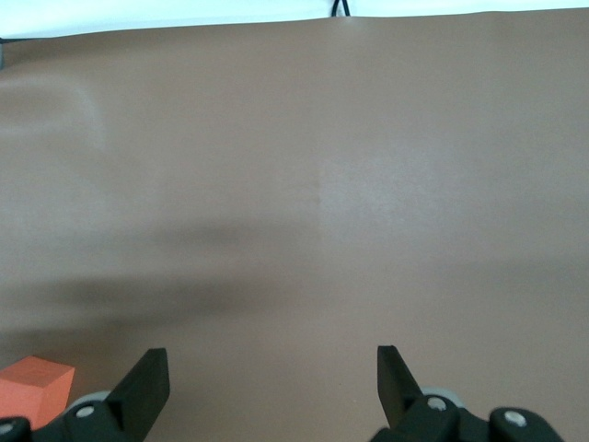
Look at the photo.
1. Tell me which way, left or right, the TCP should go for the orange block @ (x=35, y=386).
left
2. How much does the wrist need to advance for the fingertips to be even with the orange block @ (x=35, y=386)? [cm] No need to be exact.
about 23 cm
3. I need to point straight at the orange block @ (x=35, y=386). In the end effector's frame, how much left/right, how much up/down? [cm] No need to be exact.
left: 29 cm; down: 15 cm
